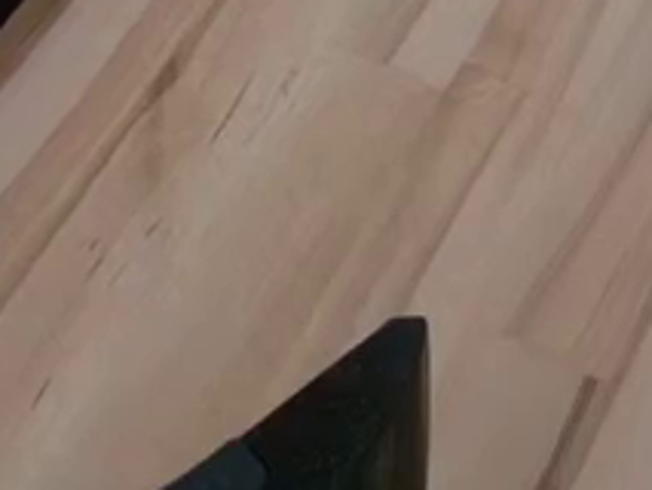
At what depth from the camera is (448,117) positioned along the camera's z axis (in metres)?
0.34

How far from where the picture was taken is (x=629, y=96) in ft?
1.08

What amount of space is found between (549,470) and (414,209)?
9.4cm

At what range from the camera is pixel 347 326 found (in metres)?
0.32

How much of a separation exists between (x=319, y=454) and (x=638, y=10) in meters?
0.31

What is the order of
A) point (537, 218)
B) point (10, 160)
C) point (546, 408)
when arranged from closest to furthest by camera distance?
point (546, 408)
point (537, 218)
point (10, 160)

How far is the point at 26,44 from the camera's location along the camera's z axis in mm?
373

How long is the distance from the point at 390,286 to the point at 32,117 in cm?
14.0

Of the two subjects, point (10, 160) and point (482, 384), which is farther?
point (10, 160)

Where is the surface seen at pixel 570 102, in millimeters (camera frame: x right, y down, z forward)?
(85, -49, 333)

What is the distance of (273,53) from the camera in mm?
357

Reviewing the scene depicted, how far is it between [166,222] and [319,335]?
65 millimetres

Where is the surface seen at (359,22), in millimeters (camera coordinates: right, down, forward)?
(13, -80, 357)

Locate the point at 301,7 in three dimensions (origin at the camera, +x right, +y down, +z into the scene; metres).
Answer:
(-0.008, -0.086, 0.363)

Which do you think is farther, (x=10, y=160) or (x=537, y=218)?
(x=10, y=160)

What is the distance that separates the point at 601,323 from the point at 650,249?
1.18 inches

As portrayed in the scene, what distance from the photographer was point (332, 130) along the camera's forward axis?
34.2 cm

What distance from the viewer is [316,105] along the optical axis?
1.138ft

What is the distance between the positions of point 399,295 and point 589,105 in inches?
3.68

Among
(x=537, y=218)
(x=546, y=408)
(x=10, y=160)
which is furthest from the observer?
(x=10, y=160)

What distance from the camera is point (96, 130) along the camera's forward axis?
1.166ft

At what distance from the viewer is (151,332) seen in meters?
0.32
